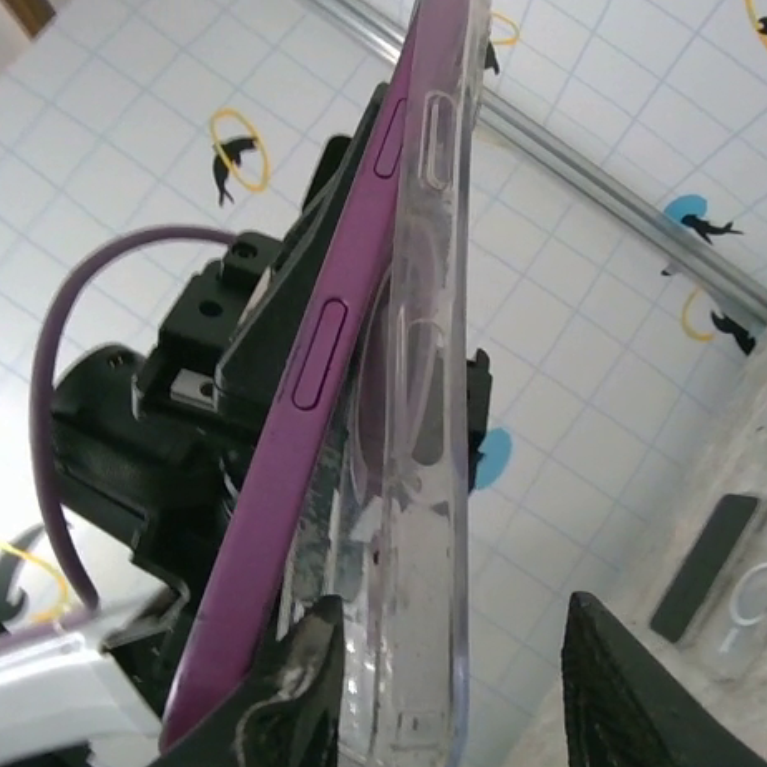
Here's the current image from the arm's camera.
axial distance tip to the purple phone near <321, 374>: 1.3 centimeters
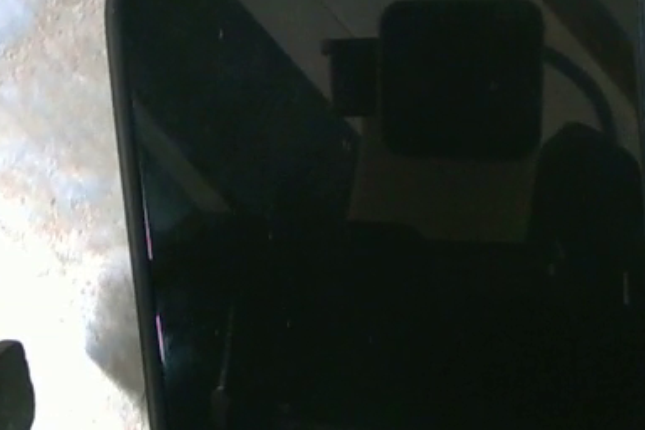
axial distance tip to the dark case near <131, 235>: 1.4 centimeters
